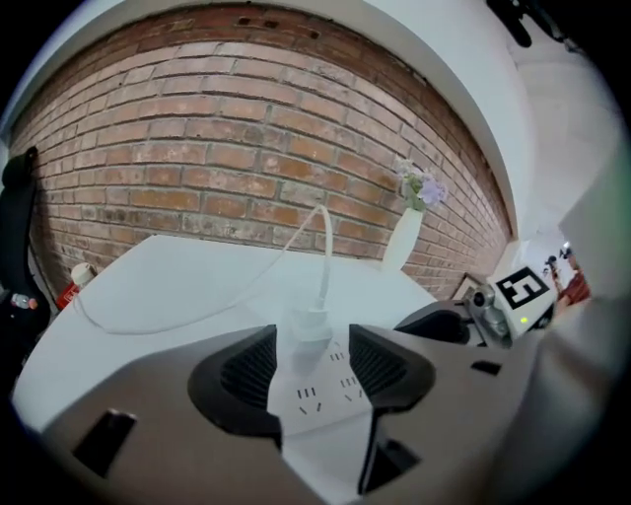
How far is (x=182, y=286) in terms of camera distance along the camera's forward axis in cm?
20.2

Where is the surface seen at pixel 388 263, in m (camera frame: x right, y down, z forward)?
(0.230, 0.037, 0.437)

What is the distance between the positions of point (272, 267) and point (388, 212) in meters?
0.40

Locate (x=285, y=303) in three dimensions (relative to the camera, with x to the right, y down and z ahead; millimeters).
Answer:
(-51, 88, 244)

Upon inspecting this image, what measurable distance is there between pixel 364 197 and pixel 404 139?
0.24 m

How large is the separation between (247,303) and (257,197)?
0.25 m

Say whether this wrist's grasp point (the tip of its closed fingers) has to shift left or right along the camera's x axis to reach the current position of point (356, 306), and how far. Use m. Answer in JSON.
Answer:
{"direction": "right", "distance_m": 0.074}

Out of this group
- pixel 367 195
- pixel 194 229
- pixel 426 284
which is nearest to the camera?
pixel 194 229

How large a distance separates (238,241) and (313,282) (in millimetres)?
232

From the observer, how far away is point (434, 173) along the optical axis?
0.32 metres

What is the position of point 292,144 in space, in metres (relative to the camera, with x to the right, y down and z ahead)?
(-0.055, -0.258, 0.309)

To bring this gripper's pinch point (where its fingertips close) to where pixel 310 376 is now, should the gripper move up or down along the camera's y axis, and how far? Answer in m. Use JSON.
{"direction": "down", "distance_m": 0.084}

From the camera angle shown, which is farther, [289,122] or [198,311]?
[289,122]

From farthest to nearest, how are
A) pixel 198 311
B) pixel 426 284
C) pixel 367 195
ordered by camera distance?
pixel 426 284
pixel 367 195
pixel 198 311

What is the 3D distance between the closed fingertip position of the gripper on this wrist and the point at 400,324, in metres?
0.13

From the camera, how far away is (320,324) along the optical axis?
0.686 ft

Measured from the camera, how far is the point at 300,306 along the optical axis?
24.7cm

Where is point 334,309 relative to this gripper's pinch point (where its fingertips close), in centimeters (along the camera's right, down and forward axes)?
(2.7, 5.1, 14.9)

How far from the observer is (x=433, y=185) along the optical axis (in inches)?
11.78

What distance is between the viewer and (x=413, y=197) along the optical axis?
0.35 meters

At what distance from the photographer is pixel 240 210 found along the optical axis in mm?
344

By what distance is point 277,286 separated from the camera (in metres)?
0.28

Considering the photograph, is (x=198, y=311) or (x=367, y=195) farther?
(x=367, y=195)

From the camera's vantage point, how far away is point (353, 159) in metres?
0.36

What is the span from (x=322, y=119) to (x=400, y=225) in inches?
13.97

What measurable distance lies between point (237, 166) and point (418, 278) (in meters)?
0.88

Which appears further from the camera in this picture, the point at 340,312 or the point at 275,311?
the point at 340,312
